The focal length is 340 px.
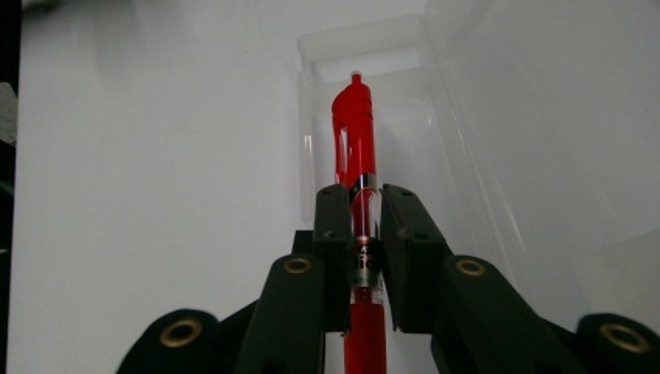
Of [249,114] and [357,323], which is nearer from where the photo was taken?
[357,323]

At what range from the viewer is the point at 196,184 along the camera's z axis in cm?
18.2

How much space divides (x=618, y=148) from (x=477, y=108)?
0.064m

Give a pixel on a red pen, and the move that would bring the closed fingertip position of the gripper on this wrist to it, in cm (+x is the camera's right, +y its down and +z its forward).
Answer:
(355, 148), offset (-0.1, -1.8, -1.1)

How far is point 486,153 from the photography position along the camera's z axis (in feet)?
0.533

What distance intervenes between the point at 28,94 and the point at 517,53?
1.086ft

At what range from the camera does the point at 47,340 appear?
154 millimetres

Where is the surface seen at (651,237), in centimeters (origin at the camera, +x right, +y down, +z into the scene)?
(12.7, 2.0, 13.3)

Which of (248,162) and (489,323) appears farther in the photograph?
(248,162)

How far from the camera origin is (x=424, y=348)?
12.7 cm

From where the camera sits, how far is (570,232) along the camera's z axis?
0.138 m

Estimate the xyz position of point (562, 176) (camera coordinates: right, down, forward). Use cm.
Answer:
(10.4, -0.4, 15.0)

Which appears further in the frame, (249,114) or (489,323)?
(249,114)

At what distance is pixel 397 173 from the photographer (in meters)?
0.165

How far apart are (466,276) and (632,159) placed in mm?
140

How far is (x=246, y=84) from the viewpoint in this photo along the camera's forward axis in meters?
0.213

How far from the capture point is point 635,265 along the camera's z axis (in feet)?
0.422

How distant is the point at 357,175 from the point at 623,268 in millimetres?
115
